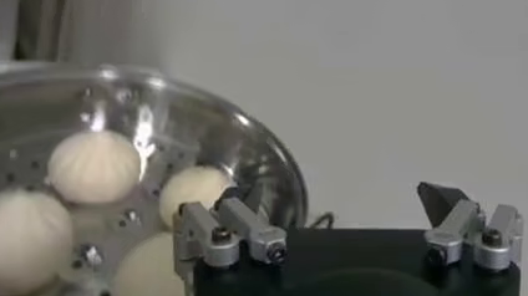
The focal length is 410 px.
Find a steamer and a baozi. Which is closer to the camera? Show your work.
Steamer: pixel (255, 162), depth ~ 40.6 cm
Baozi: pixel (95, 166), depth ~ 35.2 cm
Compare the depths: 35.2 < 40.6
Answer: baozi
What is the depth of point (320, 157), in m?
0.623
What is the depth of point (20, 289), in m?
0.263
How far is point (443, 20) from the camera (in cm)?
47.4
